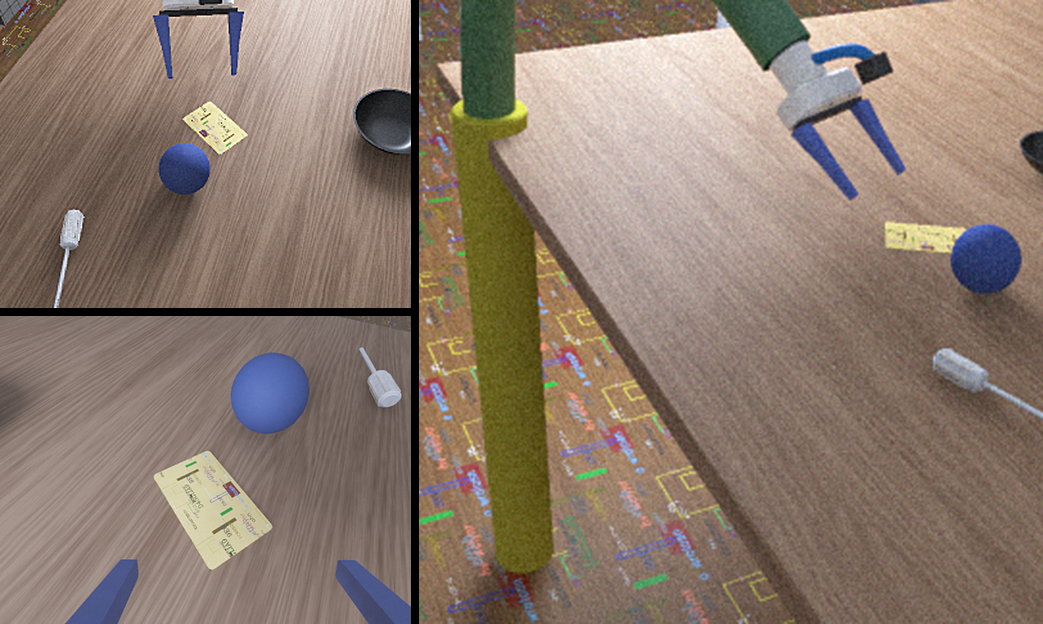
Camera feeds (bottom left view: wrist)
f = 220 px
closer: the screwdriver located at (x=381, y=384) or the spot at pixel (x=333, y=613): the spot at pixel (x=333, y=613)
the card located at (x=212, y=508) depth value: 6.4 inches
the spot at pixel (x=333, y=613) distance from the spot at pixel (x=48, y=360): 14.9 inches
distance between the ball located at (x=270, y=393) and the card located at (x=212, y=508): 3.8 inches
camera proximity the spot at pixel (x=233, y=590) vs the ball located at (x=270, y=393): the spot at pixel (x=233, y=590)
